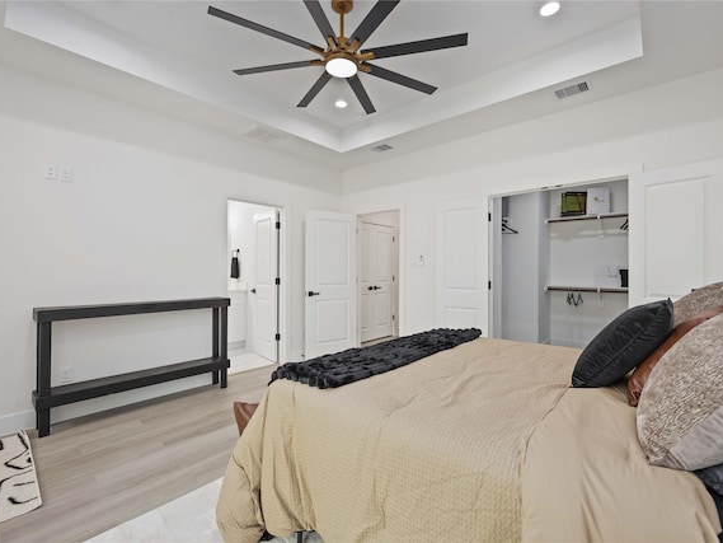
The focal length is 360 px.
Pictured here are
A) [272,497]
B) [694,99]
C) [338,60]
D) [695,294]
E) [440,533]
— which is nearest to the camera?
[440,533]

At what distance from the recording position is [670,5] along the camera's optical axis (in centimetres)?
225

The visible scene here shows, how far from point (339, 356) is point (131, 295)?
8.39 feet

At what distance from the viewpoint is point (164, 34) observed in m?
2.89

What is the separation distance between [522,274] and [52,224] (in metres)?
5.40

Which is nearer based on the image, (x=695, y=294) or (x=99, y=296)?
(x=695, y=294)

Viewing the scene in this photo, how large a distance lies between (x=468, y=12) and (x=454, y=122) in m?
1.28

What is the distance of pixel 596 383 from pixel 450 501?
88 centimetres

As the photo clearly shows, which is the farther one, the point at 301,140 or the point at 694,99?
the point at 301,140

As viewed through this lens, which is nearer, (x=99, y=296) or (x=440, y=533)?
(x=440, y=533)

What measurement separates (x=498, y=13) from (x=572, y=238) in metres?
3.62

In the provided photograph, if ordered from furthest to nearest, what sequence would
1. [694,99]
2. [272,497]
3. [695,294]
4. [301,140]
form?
[301,140], [694,99], [695,294], [272,497]

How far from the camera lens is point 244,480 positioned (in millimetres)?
1622

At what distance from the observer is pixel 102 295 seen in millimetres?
3352

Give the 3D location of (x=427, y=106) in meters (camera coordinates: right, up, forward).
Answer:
(0.71, 1.76, 3.84)

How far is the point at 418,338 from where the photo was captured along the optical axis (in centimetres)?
255

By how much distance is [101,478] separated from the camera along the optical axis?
224 cm

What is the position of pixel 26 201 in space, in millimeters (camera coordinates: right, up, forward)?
(-2697, 563, 2987)

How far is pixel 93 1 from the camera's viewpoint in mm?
2544

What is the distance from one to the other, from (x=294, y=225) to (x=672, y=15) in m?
4.13

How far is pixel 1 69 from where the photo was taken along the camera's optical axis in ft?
9.48

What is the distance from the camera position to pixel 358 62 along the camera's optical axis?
248 cm

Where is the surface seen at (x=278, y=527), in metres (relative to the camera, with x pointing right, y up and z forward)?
(-0.34, -1.06, 1.51)
